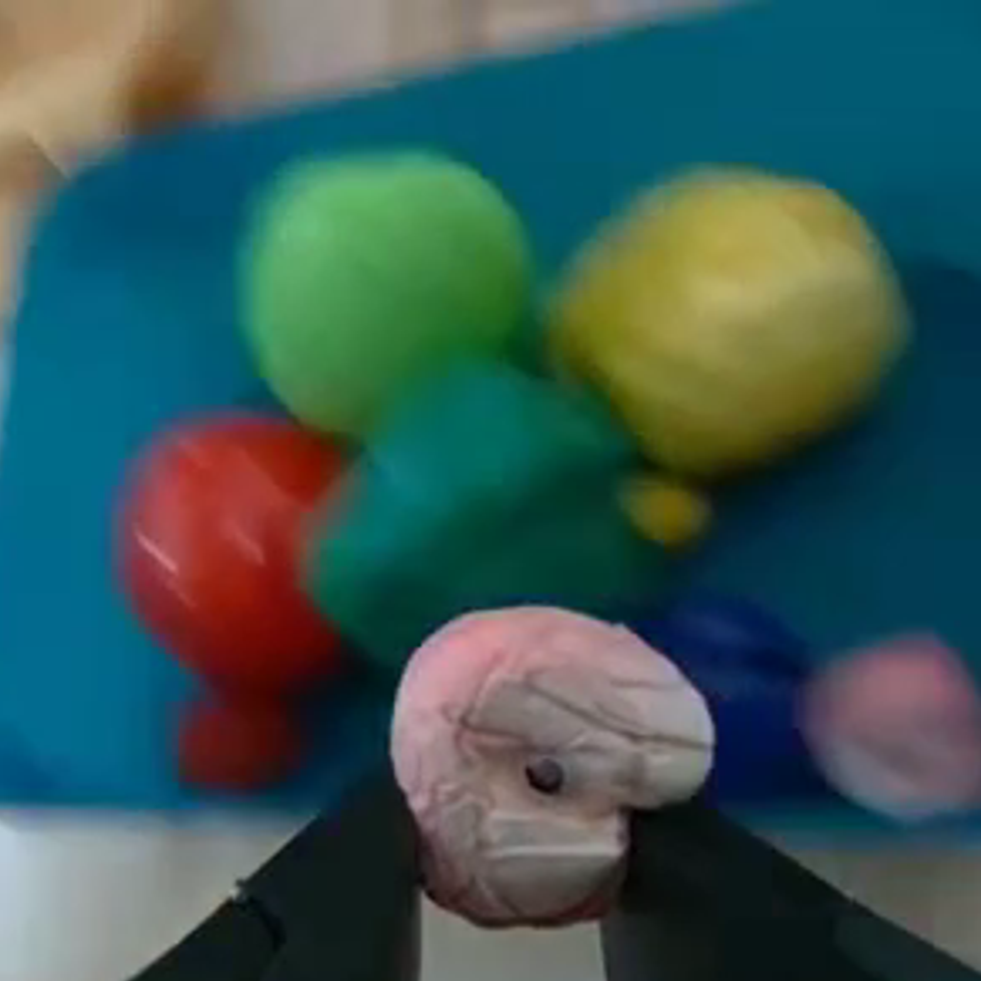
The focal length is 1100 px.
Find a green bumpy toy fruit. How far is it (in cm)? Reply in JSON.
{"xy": [389, 241], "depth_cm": 18.6}
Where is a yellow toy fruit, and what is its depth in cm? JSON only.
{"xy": [726, 318], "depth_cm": 18.7}
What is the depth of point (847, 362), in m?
0.19
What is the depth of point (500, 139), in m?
0.20
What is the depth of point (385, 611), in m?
0.18
